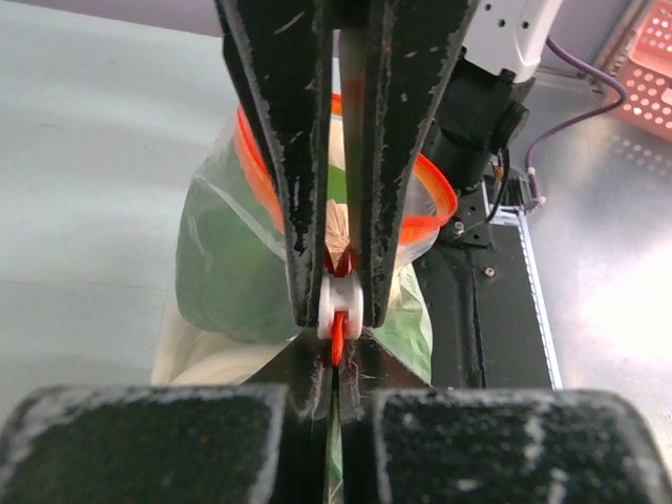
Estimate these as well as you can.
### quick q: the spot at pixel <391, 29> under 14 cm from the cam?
yes

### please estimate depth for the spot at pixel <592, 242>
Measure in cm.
approximately 48.5 cm

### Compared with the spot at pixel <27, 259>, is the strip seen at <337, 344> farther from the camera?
no

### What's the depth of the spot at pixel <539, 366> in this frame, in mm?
approximately 382 mm

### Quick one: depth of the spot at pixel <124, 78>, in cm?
approximately 56.5 cm

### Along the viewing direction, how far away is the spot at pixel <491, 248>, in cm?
approximately 45.8 cm

